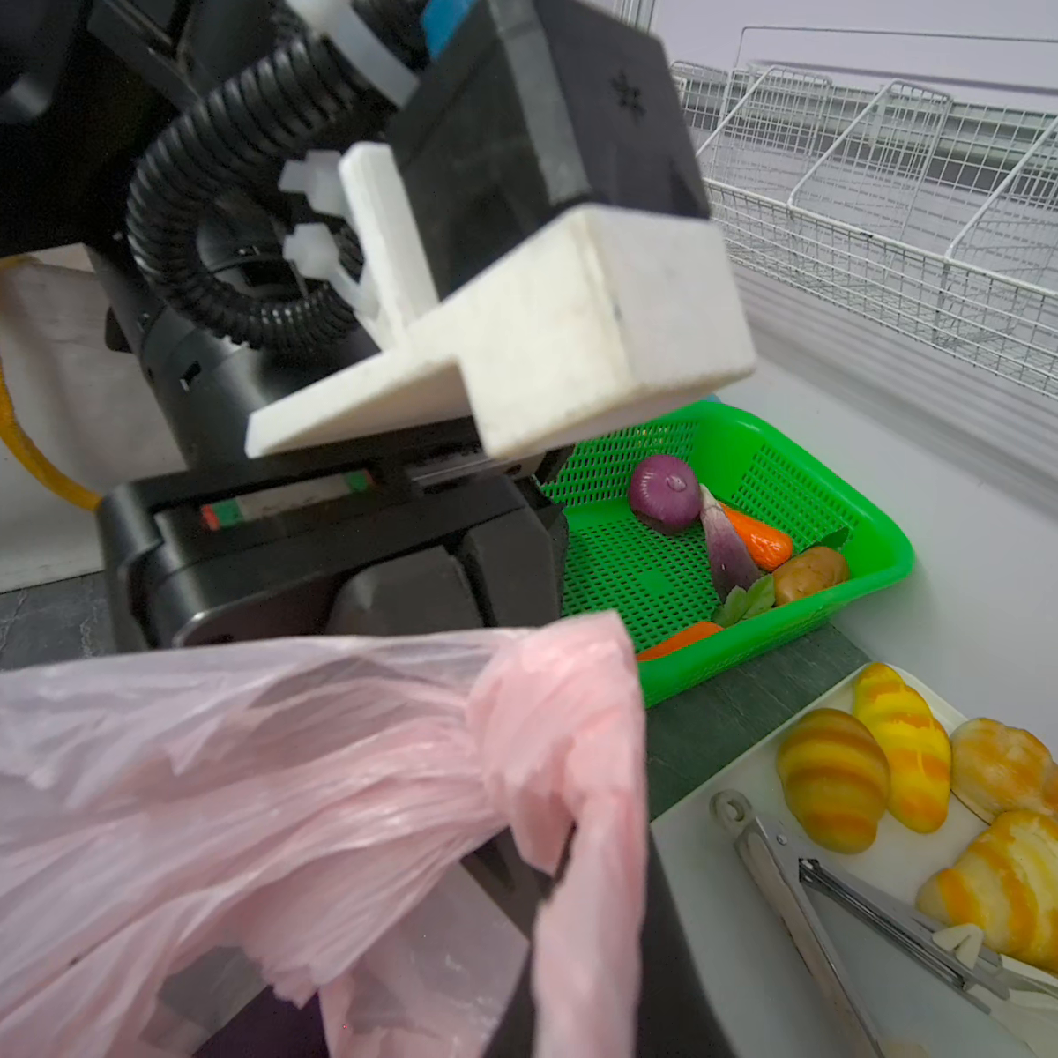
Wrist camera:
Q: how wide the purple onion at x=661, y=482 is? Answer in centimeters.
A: 6.8
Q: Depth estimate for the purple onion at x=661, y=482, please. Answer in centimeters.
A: 56.7
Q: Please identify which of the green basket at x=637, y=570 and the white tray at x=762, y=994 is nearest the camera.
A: white tray
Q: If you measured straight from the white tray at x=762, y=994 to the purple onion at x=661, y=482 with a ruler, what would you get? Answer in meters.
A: 0.370
